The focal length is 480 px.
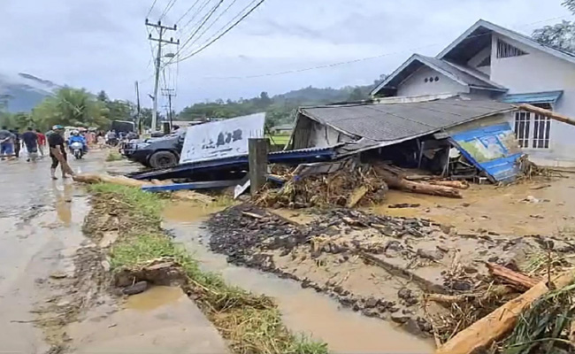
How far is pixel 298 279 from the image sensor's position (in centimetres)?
568

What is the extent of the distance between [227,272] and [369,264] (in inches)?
69.1

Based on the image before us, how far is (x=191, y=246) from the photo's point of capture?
288 inches

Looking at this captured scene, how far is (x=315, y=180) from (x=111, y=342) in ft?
21.3

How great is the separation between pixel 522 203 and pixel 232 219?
5.53 m

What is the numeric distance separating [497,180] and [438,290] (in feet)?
25.5

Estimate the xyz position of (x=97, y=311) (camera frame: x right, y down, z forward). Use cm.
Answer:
(-169, 120, 432)

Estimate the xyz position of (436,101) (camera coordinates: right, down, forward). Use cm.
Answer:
(469, -238, 1526)

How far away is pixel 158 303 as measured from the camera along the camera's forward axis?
4.45 meters

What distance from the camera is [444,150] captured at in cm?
1262

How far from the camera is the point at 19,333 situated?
3.95 m

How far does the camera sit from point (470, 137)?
1196 centimetres

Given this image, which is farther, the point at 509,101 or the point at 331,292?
the point at 509,101

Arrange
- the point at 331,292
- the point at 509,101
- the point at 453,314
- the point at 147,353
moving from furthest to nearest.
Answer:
the point at 509,101
the point at 331,292
the point at 453,314
the point at 147,353

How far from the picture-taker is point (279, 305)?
4.93m

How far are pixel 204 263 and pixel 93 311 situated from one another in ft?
7.22

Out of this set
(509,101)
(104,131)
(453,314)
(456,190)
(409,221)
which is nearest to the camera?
(453,314)

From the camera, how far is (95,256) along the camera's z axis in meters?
6.13

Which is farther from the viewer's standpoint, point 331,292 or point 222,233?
point 222,233

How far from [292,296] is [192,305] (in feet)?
4.05

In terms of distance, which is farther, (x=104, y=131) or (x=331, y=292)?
(x=104, y=131)

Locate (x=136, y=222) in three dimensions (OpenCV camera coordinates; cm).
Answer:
(-250, 75, 802)

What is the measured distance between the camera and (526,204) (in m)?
9.18
